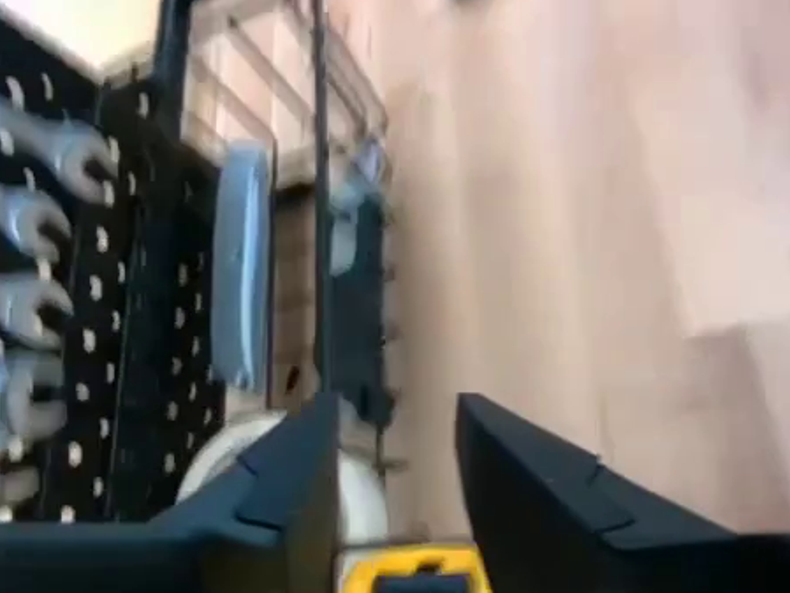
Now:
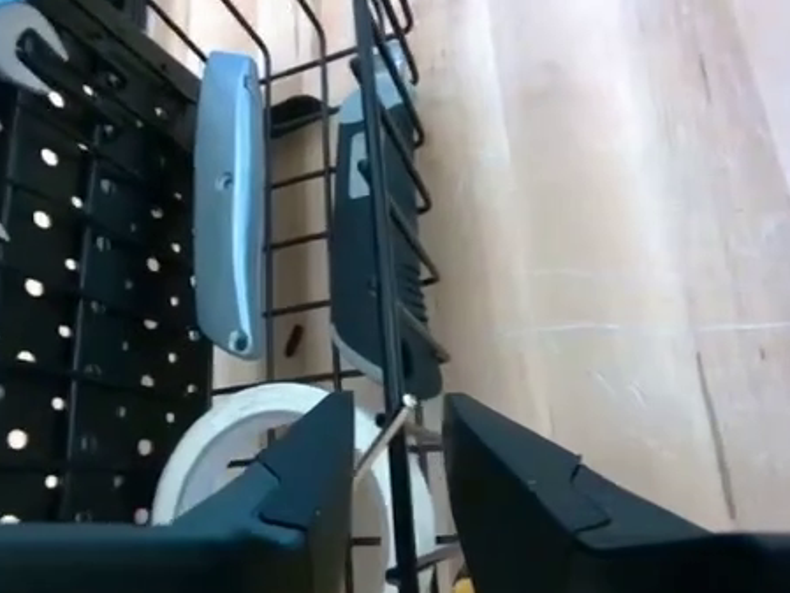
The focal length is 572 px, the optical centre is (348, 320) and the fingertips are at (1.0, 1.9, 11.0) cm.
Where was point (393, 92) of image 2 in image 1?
[368, 187]
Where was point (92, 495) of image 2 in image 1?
[127, 500]
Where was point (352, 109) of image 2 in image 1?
[334, 203]
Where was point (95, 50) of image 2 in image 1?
[140, 158]
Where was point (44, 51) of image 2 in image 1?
[102, 173]
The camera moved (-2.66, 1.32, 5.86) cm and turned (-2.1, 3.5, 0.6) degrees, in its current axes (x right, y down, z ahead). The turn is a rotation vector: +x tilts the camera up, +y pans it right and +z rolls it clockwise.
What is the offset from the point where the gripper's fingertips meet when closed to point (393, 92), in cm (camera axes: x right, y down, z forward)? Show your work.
In image 1: (368, 187)
Lens distortion: small
Corrected for the turn = (368, 187) rotated by (2.1, -3.5, -0.6) degrees = (332, 165)
Disparity in y = 165 − 92 = 73 px
Pixels from centre = 165 − 320 = -155 px
Depth = (focal length × move down − pixels from centre × move ahead) ÷ disparity = (572 × 1.32 − (-155) × 5.86) ÷ 73 = (755.04 − (-908.3)) ÷ 73 = 1663.34 ÷ 73 = 22.8 cm
Right of the camera = (x − centre x) × depth ÷ focal length = (393 − 348) × 22.8 ÷ 572 = 1.8 cm
Down from the camera = (y − centre y) × depth ÷ focal length = (92 − 320) × 22.8 ÷ 572 = -9.1 cm
Offset = (right, down, depth) − fingertips = (1.8, -9.1, 22.8) − (1.0, 1.9, 11.0) = (0.8, -11.0, 11.8) cm
Would closing now pinch that exact spot? no
